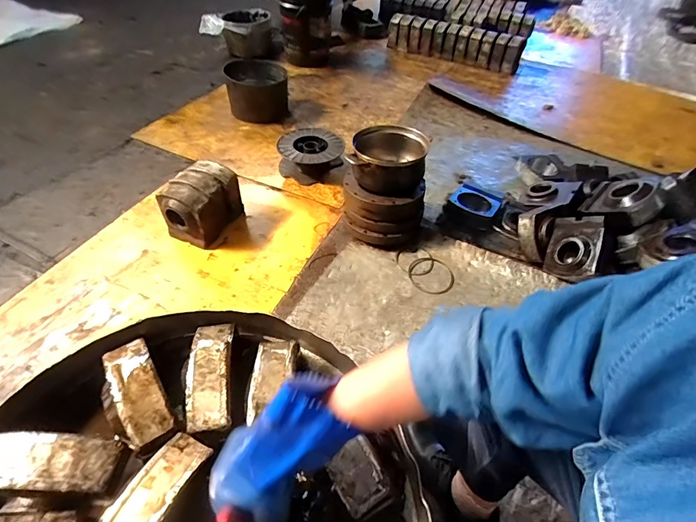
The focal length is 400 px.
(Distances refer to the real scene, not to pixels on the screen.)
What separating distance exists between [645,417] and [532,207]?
4.097 ft

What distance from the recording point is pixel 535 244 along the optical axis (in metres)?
1.26

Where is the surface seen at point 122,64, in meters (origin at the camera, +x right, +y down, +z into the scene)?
(-1.277, -1.113, 2.267)

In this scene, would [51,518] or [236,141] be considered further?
[236,141]

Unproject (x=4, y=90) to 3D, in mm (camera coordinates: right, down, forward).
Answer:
(-1749, -871, 2041)

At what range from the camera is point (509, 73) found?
7.406 feet

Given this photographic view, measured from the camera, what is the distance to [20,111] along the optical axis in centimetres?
191.6

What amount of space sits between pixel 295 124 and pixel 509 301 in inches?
45.46

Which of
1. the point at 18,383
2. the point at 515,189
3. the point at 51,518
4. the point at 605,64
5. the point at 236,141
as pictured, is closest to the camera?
the point at 51,518

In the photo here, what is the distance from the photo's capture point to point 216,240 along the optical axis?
1.30 meters

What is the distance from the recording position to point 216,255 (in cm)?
125.2

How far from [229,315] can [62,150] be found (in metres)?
1.56

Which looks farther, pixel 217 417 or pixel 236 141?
pixel 236 141

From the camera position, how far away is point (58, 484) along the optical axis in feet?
1.54

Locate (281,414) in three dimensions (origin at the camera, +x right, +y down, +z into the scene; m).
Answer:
(-0.061, 0.141, 0.368)

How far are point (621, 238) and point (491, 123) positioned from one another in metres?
0.87

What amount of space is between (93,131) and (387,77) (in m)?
1.39

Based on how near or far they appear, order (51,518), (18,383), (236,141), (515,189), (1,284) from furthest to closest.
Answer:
1. (236,141)
2. (515,189)
3. (1,284)
4. (18,383)
5. (51,518)

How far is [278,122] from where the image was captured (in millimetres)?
1744

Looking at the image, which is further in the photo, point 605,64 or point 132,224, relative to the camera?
point 605,64

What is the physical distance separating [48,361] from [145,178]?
769mm

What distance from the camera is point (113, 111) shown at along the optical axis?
1812 millimetres

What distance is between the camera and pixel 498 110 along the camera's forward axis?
185.6cm
